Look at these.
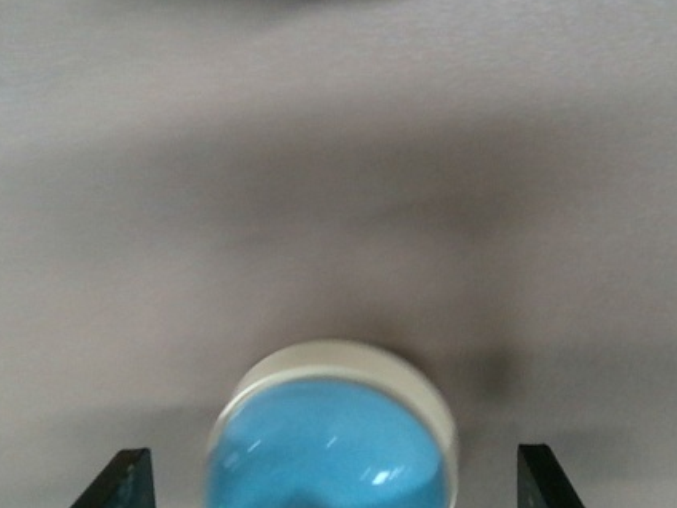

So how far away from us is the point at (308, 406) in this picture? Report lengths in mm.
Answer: 140mm.
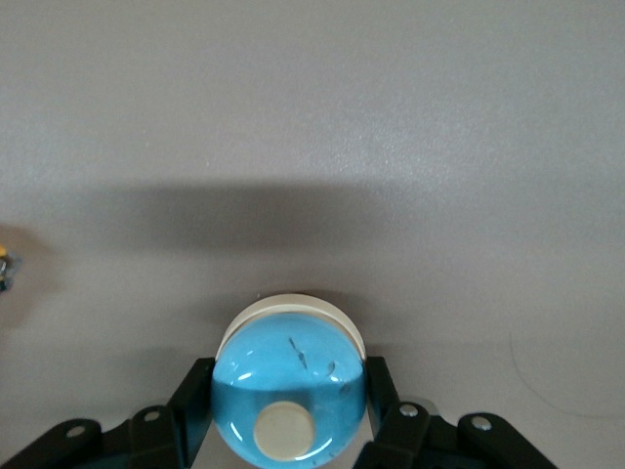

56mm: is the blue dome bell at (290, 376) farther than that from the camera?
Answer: Yes.
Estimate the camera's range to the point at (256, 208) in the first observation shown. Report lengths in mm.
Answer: 153mm.
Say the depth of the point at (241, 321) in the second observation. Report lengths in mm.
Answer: 143mm.
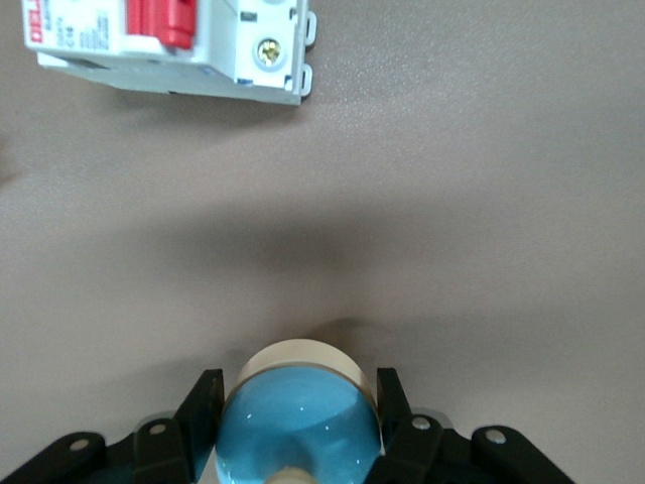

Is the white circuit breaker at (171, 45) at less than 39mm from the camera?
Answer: No.
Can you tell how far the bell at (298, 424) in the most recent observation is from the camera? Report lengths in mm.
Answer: 121mm.
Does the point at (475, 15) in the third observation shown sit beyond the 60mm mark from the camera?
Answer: Yes.
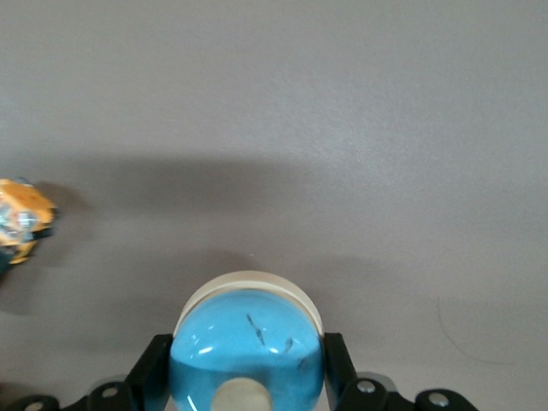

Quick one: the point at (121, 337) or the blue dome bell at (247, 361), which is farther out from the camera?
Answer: The point at (121, 337).
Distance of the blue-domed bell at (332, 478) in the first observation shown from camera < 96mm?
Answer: No.
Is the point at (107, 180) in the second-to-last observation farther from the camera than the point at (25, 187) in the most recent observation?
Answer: No.
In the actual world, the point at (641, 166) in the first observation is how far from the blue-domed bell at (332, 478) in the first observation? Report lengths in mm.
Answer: 96mm.
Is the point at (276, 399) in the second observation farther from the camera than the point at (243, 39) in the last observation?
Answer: No.
